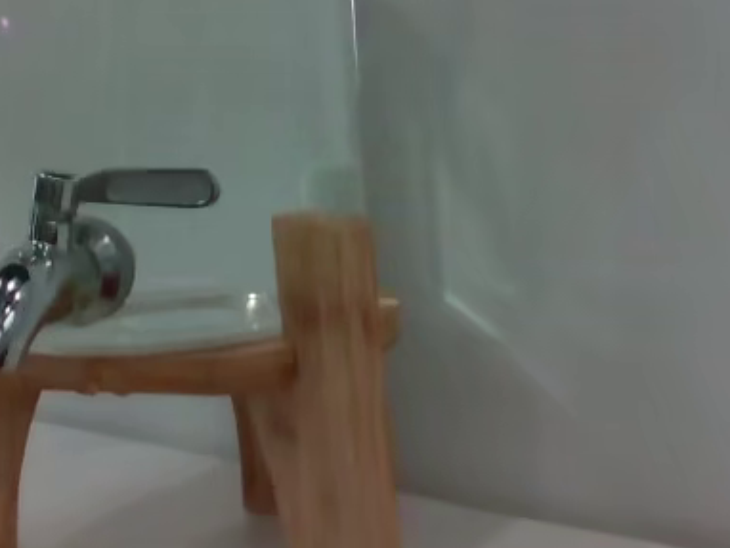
distance the point at x=237, y=459 to the chrome faucet @ x=64, y=260 - 10.9 inches
distance the wooden stand @ x=318, y=415 to the point at x=257, y=428 - 1.4 inches
distance the point at x=547, y=489 to the point at x=444, y=325 - 3.1 inches
distance the point at x=562, y=50 to the point at x=136, y=371 - 8.3 inches
camera range to the wooden stand @ x=318, y=415 - 14.3 inches
